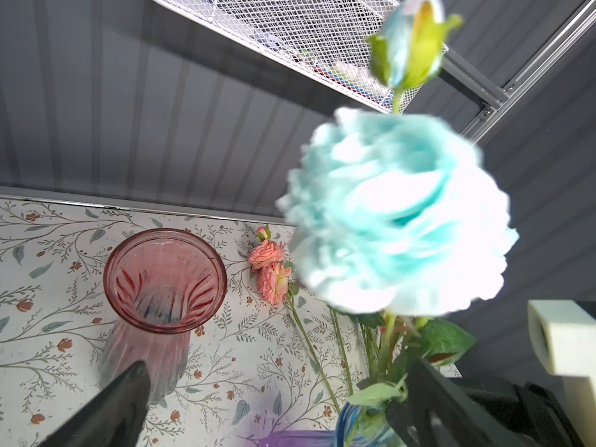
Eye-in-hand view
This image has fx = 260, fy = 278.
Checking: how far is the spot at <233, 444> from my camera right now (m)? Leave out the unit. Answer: 0.343
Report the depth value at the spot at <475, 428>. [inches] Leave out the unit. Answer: 2.7
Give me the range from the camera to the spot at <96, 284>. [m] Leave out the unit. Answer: 0.378
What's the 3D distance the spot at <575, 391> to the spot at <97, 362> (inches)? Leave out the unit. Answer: 17.7
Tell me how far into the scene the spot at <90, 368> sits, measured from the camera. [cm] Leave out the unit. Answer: 31.3
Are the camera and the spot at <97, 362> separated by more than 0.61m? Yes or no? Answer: no
